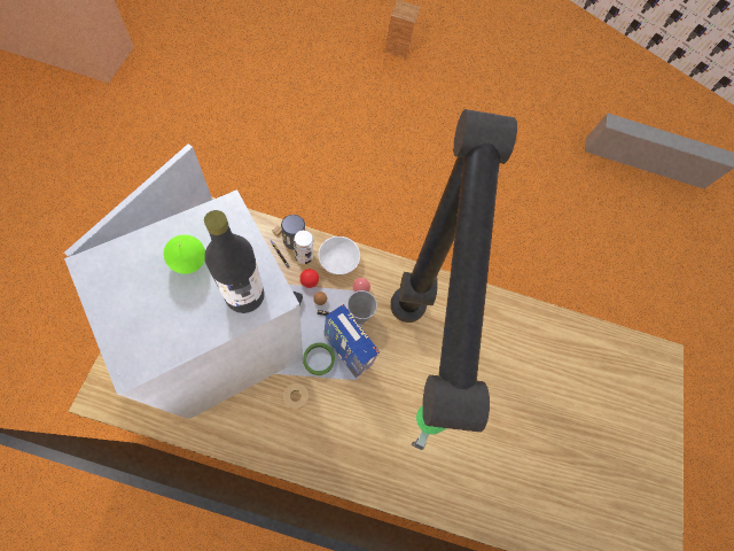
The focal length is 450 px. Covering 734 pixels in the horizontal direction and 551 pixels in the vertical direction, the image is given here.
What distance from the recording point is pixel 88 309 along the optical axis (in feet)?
2.77

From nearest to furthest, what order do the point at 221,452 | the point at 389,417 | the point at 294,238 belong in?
the point at 221,452 → the point at 389,417 → the point at 294,238

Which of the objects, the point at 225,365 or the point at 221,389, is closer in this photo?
the point at 225,365

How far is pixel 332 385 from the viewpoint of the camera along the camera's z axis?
1.34 m

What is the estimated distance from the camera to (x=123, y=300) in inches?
33.86

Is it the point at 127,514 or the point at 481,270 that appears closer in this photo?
the point at 481,270

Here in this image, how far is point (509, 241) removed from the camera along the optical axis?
2.36 metres

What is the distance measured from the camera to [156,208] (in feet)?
3.37

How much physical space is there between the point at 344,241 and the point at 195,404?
66.0cm

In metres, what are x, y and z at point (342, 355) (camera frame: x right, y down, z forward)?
(-0.072, 0.233, 1.322)

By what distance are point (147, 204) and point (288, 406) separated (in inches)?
25.92

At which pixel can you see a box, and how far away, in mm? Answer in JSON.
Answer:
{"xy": [350, 341], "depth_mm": 1189}

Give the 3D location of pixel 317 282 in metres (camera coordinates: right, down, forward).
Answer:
(-0.156, 0.023, 1.414)

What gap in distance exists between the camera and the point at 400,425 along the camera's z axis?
131.6cm

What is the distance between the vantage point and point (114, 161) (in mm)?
2268

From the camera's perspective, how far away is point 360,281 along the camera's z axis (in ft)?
4.62

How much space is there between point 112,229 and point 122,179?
1.51 m

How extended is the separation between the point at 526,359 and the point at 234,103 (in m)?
2.02

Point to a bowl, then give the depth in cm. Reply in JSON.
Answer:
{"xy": [338, 255], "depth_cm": 149.4}
